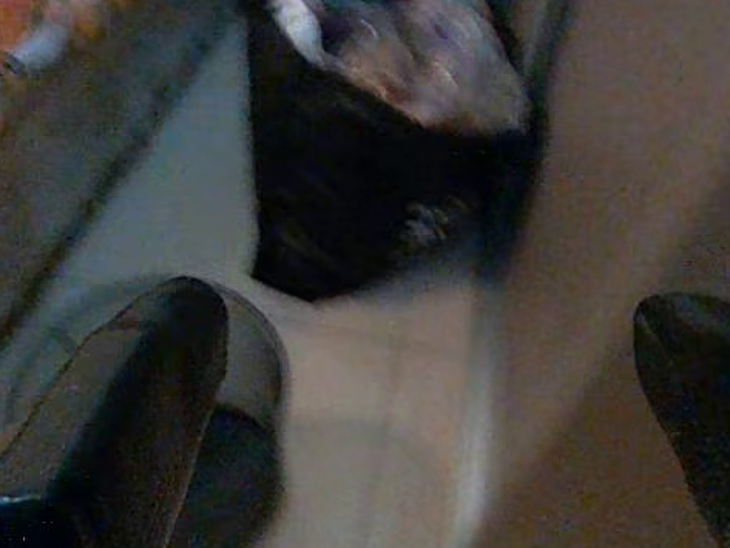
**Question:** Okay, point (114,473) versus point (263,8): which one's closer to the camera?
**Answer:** Point (114,473).

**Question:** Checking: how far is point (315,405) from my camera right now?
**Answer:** 86 centimetres.

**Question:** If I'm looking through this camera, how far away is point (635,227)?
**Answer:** 49 centimetres.

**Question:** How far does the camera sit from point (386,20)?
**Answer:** 88 centimetres.

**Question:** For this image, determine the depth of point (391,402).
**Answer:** 87 centimetres.

